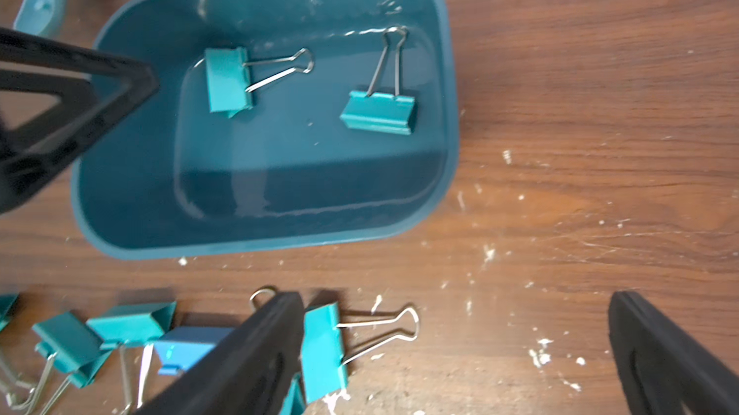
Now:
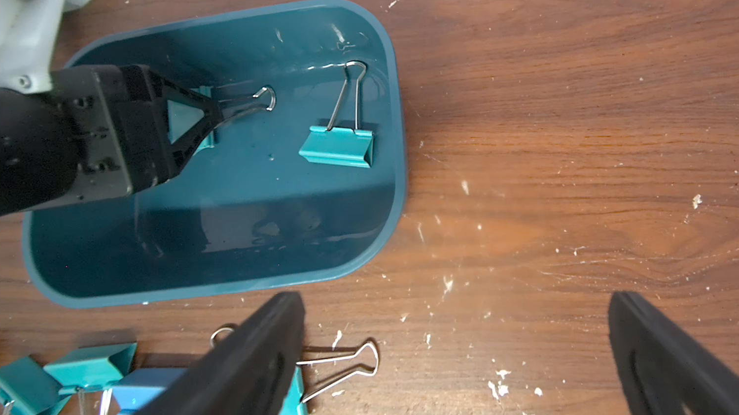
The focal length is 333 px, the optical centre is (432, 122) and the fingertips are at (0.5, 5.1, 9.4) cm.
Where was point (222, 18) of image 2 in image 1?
out of view
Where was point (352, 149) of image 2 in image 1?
[394, 116]
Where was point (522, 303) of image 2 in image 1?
[564, 273]
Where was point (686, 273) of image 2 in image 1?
[734, 249]
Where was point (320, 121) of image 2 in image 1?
[359, 87]
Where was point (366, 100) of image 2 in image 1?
[405, 67]
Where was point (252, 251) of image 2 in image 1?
[292, 214]
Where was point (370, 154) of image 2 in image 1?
[411, 121]
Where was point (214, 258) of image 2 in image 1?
[254, 219]
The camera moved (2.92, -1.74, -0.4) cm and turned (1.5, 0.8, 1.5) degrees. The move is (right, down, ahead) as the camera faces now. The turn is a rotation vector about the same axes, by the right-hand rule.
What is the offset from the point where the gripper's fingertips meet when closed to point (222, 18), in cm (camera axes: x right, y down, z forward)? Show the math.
Match in image 1: out of view, so can't triangulate
Depth ≈ 22.7 cm
Right of the camera ≈ -14.4 cm
Down from the camera ≈ -6.6 cm
Offset = (right, down, depth) − fingertips = (-14.4, -6.6, 22.7) − (0.5, 5.1, 9.4) = (-14.9, -11.7, 13.3) cm
Between the fingers? no
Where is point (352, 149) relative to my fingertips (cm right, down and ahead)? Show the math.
Match in image 1: (394, 116)
Lens distortion: small
Corrected for the turn = (394, 116) rotated by (-1.5, -0.8, -1.5) degrees = (389, 126)
Disparity in x = 389 − 352 = 37 px
Pixels from centre = 389 − 432 = -43 px
Depth = (focal length × move right − pixels from centre × move ahead) / disparity = (333 × 2.92 − (-43) × (-0.4)) / 37 = (972.36 − 17.2) / 37 = 955.16 / 37 = 25.8 cm
Right of the camera = (x − centre x) × depth / focal length = (352 − 432) × 25.8 / 333 = -6.2 cm
Down from the camera = (y − centre y) × depth / focal length = (149 − 122) × 25.8 / 333 = 2.1 cm
Offset = (right, down, depth) − fingertips = (-6.2, 2.1, 25.8) − (0.5, 5.1, 9.4) = (-6.7, -3.0, 16.4) cm
Between the fingers? no
